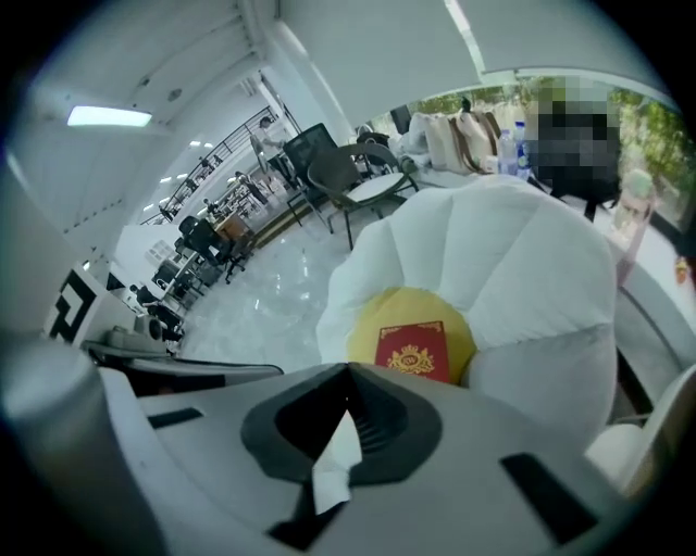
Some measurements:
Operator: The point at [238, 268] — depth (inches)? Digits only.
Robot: 103.6
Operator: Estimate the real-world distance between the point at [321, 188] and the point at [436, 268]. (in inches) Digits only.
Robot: 26.0
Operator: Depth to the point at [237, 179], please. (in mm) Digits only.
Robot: 3502
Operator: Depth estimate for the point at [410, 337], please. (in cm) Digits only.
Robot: 37.5
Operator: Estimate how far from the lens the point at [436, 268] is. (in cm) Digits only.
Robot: 48.8
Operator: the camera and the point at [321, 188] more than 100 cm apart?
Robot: No
